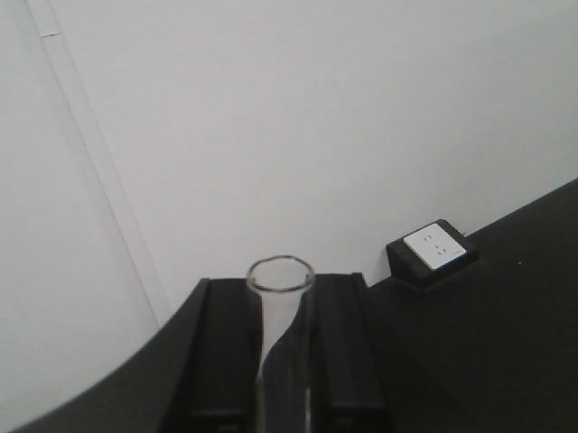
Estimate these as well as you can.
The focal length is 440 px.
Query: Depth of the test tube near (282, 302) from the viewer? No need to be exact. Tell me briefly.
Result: From the lens, the test tube near (282, 302) is about 0.10 meters away.
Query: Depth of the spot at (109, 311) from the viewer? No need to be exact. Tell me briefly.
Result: From the lens, the spot at (109, 311) is about 0.68 meters away.
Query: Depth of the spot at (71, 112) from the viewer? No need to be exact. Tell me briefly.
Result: From the lens, the spot at (71, 112) is about 0.61 meters away.
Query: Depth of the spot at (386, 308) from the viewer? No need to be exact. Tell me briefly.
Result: From the lens, the spot at (386, 308) is about 0.80 meters away.
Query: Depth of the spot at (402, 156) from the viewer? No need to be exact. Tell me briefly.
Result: From the lens, the spot at (402, 156) is about 0.87 meters away.
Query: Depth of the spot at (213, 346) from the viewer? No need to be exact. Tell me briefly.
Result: From the lens, the spot at (213, 346) is about 0.09 meters away.
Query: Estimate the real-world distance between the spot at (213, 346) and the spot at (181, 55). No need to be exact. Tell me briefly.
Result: The distance separating the spot at (213, 346) and the spot at (181, 55) is roughly 0.64 meters.
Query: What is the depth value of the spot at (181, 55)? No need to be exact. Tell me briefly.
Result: The range from the camera to the spot at (181, 55) is 0.67 meters.
